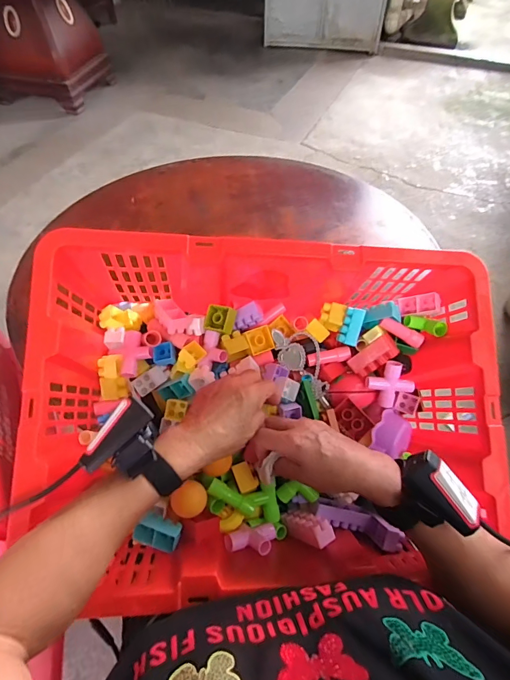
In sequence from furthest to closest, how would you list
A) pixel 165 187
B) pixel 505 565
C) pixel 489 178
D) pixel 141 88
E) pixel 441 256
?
pixel 141 88 > pixel 489 178 > pixel 165 187 > pixel 441 256 > pixel 505 565

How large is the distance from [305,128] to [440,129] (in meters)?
0.680

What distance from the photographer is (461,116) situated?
81.13 inches

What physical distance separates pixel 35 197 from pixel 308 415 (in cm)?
179.4

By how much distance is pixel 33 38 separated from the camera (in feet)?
6.217

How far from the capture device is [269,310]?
1.756 feet

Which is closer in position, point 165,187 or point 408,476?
point 408,476

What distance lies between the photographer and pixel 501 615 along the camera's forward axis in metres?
0.328

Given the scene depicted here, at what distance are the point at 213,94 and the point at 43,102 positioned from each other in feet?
2.980

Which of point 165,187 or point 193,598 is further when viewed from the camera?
point 165,187

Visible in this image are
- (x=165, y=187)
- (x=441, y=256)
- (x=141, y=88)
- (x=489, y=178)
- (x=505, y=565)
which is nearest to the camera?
(x=505, y=565)

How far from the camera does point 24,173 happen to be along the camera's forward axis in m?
1.828

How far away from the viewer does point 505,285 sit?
4.743 feet

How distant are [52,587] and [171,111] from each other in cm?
237.0

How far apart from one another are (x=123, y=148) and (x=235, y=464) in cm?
193.4

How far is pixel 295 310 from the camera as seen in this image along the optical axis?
0.538 metres

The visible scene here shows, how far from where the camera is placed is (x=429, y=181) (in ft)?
5.709

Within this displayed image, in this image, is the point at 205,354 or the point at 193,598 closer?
the point at 193,598

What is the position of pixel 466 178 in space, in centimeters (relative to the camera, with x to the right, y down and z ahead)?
(94.2, -71.8, 177.4)

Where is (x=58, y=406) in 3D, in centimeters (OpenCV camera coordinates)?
(-19.8, 6.7, 40.2)

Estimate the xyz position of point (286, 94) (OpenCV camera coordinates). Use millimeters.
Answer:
(176, -1374, 2233)

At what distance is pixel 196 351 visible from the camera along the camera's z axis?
1.613ft

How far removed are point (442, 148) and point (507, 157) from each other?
296 mm
